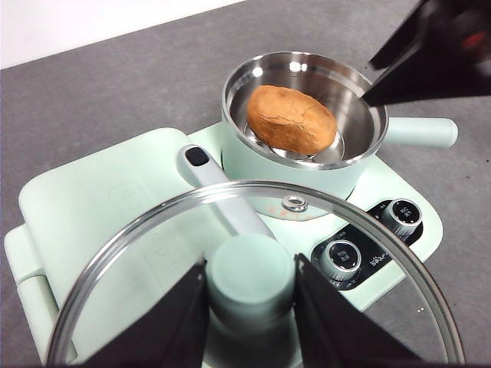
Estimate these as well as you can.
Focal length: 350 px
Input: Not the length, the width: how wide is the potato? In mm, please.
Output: 61mm
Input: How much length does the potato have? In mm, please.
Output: 93mm
